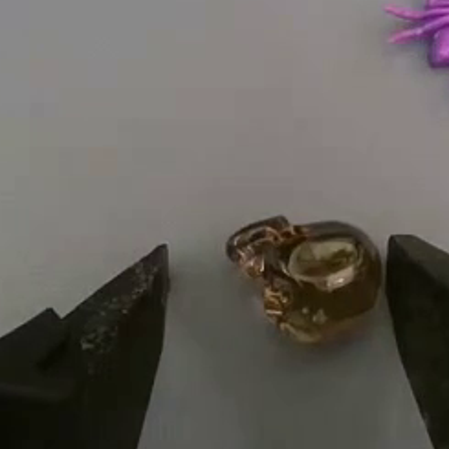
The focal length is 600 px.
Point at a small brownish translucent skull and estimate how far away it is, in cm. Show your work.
Position in the image: (312, 262)
Edges: (279, 217), (350, 326)
Apparent span = √((350 − 279)² + (326 − 217)²) = 130 px
True span ≈ 2.1 cm
Distance = focal length × true span ÷ apparent span = 600 × 2.1 ÷ 130 = 9.7 cm
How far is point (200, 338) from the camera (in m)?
0.097
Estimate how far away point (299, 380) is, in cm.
9.6
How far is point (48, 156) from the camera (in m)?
0.105
